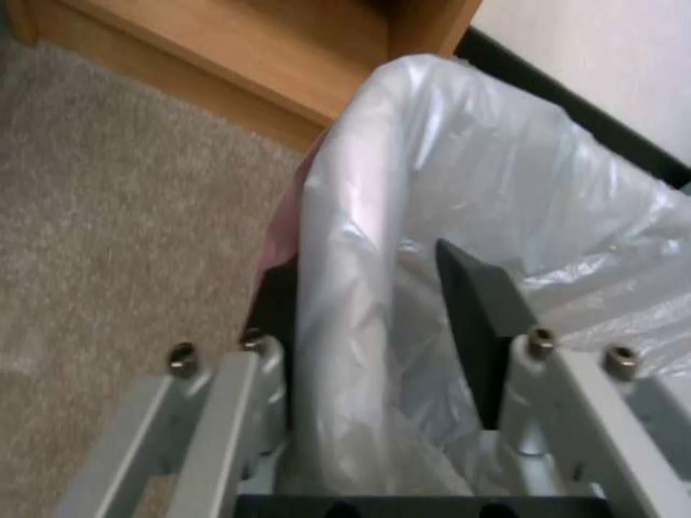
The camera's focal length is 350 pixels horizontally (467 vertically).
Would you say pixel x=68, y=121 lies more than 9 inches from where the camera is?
Yes
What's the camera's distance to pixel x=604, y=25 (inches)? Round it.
24 inches
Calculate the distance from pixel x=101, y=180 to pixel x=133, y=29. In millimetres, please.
114 millimetres
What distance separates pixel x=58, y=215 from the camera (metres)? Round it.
0.31 metres
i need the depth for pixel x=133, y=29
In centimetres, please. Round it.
34 centimetres
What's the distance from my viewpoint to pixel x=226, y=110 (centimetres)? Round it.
40 centimetres
